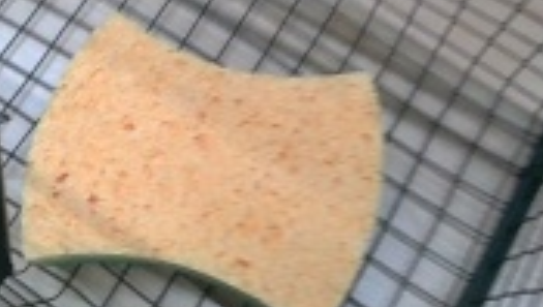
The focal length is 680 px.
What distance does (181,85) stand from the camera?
21.8cm

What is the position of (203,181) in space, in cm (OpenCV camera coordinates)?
(-2.1, 0.8, 20.9)

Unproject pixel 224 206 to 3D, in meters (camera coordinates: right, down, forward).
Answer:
(-0.014, 0.016, 0.207)

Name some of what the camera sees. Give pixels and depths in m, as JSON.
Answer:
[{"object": "orange sponge", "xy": [215, 165], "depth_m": 0.210}]

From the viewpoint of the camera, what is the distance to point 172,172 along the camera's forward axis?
209mm

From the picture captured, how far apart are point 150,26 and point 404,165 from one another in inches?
3.91

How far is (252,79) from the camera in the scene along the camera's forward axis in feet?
0.72

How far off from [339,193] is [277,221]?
0.069 feet

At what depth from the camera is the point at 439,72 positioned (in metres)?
0.23

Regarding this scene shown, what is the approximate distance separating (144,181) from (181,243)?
0.074 ft

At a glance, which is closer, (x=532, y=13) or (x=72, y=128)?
(x=72, y=128)

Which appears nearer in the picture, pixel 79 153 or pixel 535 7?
pixel 79 153

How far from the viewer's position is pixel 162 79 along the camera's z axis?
21.8cm

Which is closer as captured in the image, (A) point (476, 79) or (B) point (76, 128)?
(B) point (76, 128)

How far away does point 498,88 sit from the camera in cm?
23.2

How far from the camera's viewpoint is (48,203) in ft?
0.68

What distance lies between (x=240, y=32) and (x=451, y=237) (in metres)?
0.10

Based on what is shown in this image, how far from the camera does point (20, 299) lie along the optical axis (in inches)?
8.21
